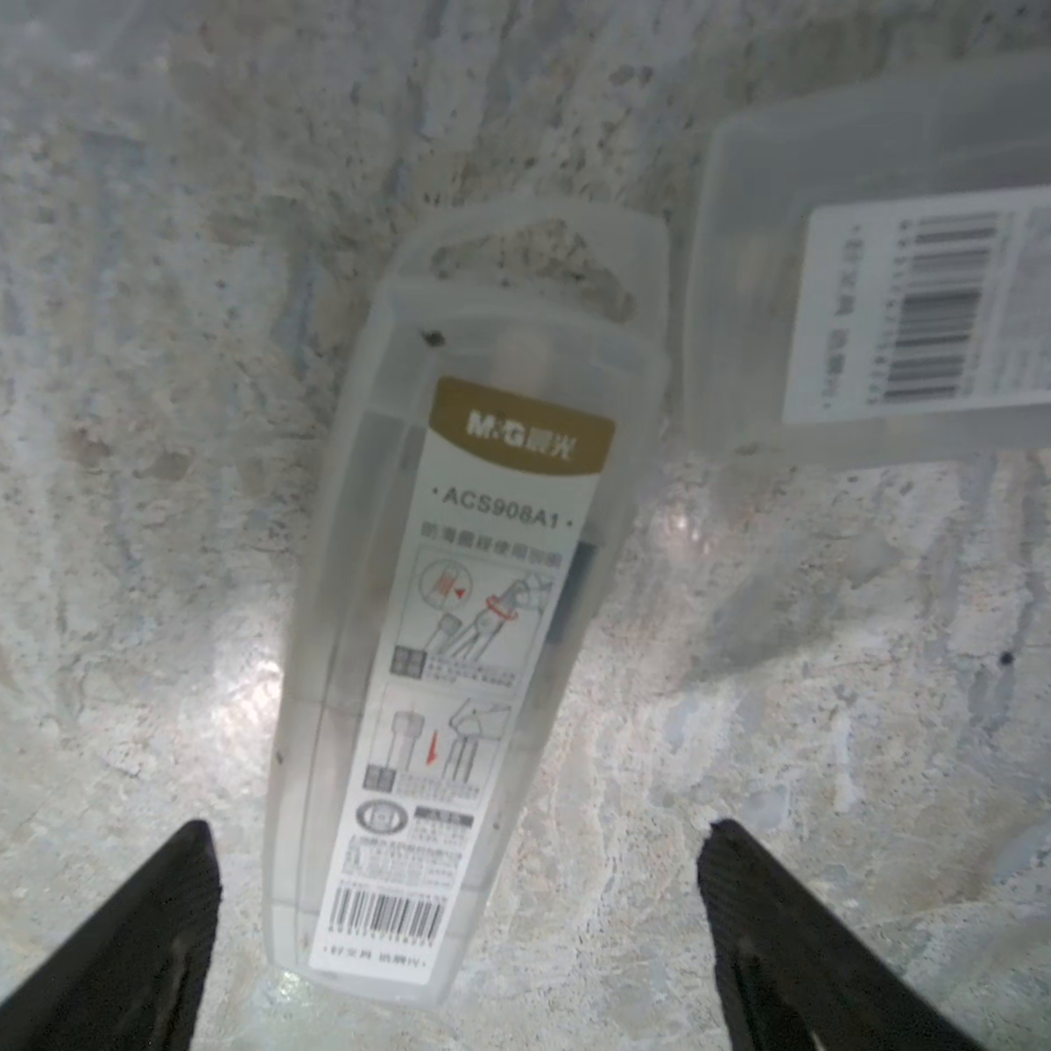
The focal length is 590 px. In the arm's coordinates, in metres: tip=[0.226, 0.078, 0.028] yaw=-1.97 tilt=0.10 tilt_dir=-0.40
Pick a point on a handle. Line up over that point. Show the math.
Handle: at (624, 235)
Where the gripper would land: (448, 825)
Error right in the picture ≈ 0.025 m
Error up in the picture ≈ 0.088 m
Picture right, in the arm's axes = (cos(yaw), sin(yaw)) = (cos(-1.97), sin(-1.97)) = (-0.389, -0.921)
Picture up, in the arm's axes = (-sin(yaw), cos(yaw)) = (0.921, -0.389)
Move = error right × picture right + error up × picture up = 0.025 × (-0.389, -0.921) + 0.088 × (0.921, -0.389) = (0.071, -0.057) m
New position = tip + move = (0.226, 0.078) + (0.071, -0.057) = (0.297, 0.021) m
Distance to move = √(0.071² + (-0.057)²) = 0.091 m
Lined up before the move (within 0.02 m)? 0.091 ≥ 0.02, so no
